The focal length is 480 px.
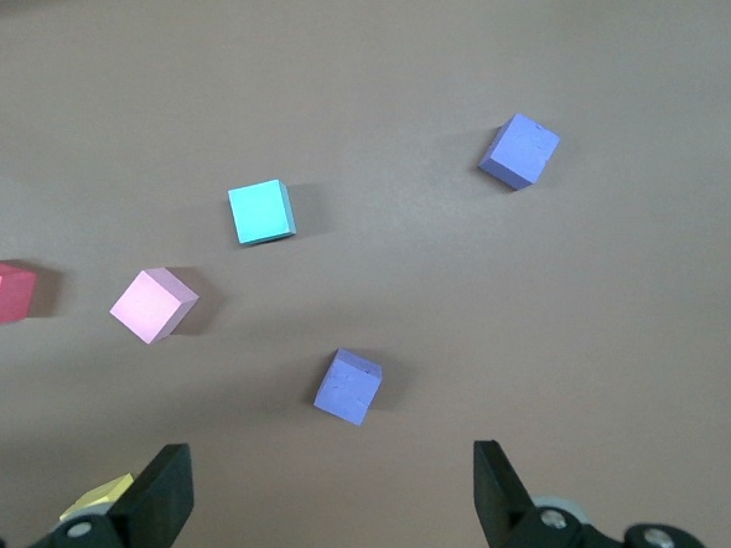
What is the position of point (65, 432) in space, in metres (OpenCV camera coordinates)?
(-0.390, 0.205, 0.616)

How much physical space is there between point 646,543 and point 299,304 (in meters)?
0.533

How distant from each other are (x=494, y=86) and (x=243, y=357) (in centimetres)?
46.5

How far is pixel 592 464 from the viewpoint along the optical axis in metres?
0.617

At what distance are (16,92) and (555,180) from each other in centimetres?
68.2

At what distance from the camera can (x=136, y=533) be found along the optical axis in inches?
4.49

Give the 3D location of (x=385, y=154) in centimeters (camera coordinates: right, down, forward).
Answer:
(2.5, -14.9, 59.7)

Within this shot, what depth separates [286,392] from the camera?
61.4 cm

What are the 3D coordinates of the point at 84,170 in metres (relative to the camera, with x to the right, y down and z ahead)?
(-0.353, -0.130, 0.598)

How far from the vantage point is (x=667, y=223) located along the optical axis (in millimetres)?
600

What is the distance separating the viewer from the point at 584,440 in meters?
0.616

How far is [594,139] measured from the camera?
596mm

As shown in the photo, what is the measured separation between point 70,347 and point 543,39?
0.714 meters

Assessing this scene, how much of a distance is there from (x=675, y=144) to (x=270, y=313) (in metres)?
0.551

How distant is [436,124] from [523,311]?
0.259 m

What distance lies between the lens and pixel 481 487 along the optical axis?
140 millimetres

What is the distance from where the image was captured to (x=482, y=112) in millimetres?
594

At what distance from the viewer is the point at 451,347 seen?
0.610 m
